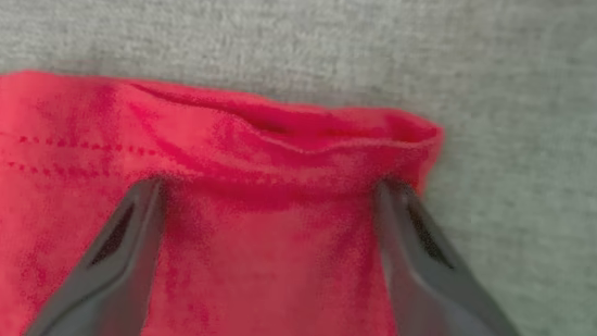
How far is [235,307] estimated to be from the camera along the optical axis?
0.09m

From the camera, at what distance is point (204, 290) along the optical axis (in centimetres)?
9.2

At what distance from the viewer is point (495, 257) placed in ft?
0.32

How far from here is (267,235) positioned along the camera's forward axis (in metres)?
0.09

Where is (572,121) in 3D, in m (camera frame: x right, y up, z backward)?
(0.047, 0.008, -0.094)

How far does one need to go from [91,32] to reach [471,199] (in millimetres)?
79

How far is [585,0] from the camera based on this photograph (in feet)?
0.31

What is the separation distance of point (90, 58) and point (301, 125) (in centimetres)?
4.5

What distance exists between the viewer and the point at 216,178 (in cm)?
9.1

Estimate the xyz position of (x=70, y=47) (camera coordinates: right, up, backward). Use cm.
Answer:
(-4.6, 2.4, -10.3)

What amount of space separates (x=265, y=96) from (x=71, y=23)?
1.74 inches

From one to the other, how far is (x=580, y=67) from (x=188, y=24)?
2.81 inches

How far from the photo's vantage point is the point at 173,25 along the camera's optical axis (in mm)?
102

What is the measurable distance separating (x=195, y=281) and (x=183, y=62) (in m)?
0.04

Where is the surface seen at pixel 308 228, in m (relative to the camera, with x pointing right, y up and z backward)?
(0.002, -0.011, -0.094)

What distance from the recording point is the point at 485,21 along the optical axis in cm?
9.7

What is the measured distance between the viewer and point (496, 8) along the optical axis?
0.10 m

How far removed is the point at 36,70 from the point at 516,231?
9.5 centimetres
